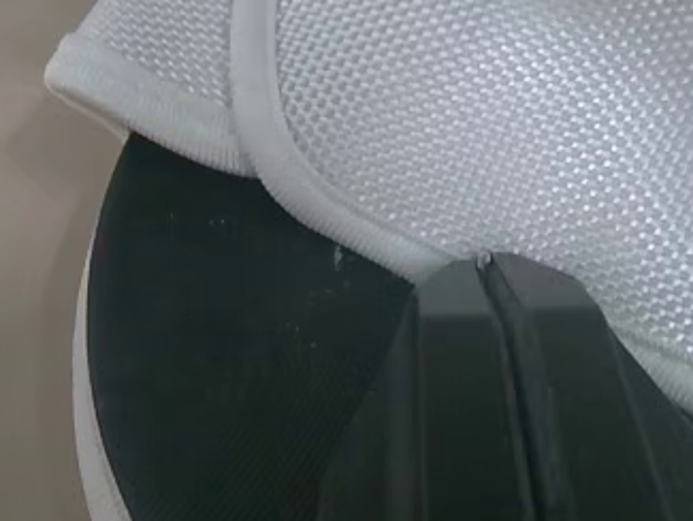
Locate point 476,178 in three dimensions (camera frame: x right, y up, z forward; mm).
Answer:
(16, 10, 99)

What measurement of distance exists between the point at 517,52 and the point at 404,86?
1.5 cm

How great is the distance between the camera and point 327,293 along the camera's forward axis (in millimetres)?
99

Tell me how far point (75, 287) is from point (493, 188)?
59 millimetres

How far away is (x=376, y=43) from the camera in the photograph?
4.07 inches

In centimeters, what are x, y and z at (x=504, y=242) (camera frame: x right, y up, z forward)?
(1.8, 0.2, 9.5)

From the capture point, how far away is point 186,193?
0.106 meters

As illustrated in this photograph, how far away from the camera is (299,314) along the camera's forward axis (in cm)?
9.8

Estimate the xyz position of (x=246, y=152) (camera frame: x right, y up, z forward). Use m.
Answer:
(-0.012, 0.013, 0.103)

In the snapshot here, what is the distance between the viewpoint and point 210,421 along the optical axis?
9.3 cm

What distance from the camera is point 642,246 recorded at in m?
0.094

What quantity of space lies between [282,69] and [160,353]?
0.037 meters

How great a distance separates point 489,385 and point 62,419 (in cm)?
6.5

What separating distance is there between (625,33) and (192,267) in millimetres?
61

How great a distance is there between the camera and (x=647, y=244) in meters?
0.094

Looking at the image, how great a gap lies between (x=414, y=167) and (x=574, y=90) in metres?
0.022

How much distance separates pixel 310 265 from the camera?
0.100 m

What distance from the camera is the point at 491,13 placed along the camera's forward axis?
0.340 ft
